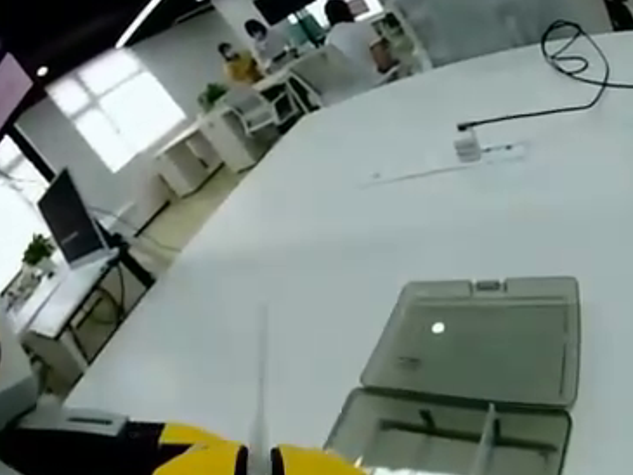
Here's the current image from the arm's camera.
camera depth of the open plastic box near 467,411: 0.213 m
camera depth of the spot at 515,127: 0.519 m
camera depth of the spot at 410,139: 0.677 m
